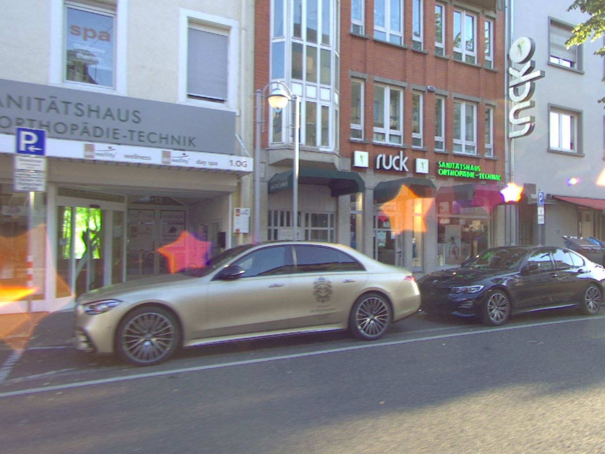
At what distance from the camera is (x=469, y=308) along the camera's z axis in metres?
7.51

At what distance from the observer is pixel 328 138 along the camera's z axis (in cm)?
1101

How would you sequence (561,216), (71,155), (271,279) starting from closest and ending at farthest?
(271,279) < (71,155) < (561,216)

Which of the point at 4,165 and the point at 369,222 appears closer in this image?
the point at 4,165

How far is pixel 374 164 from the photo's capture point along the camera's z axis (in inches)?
470

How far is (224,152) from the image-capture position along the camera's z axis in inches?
407

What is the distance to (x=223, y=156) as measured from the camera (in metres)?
9.02

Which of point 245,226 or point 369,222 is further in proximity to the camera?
point 369,222

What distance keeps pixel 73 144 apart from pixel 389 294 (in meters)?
6.01

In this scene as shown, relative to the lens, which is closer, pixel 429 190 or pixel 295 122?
pixel 295 122

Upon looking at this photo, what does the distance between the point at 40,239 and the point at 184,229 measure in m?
6.34

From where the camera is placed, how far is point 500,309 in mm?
7706

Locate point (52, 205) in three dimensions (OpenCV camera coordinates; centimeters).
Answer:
(-504, -42, 888)

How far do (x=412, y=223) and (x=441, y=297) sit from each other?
18.4 ft

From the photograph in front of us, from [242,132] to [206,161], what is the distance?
75.8 inches

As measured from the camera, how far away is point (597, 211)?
1686 cm

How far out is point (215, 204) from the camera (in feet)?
37.3

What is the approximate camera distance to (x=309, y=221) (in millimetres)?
13125

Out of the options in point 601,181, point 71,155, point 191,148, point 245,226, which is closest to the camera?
point 71,155

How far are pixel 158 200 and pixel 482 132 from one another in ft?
36.9

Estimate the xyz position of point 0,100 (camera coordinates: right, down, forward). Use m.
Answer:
(-5.08, -2.04, 7.43)

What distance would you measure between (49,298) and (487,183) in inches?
438

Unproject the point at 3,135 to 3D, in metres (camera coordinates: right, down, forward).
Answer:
(-5.05, -1.48, 7.48)
